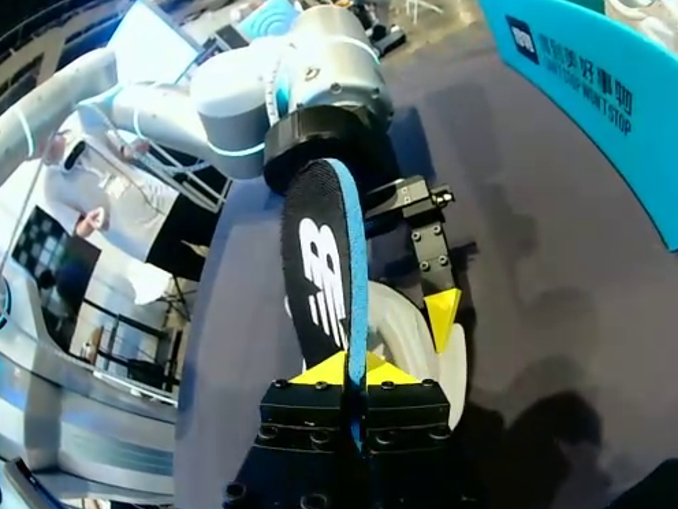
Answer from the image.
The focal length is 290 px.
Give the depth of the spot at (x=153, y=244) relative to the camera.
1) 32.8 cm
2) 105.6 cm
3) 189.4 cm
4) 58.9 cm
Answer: 2
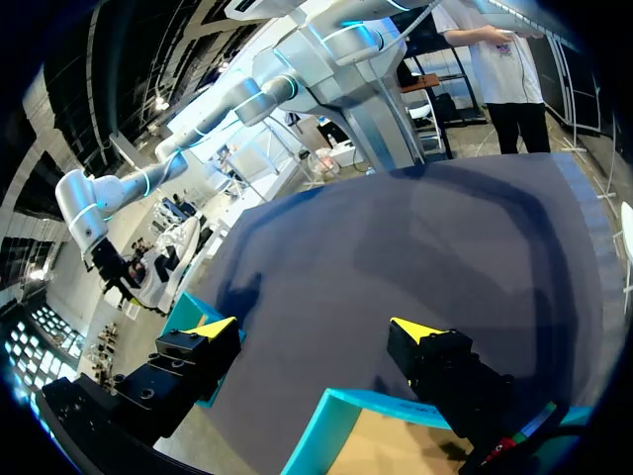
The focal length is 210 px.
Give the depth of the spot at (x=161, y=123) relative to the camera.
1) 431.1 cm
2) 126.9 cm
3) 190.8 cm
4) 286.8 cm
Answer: 1
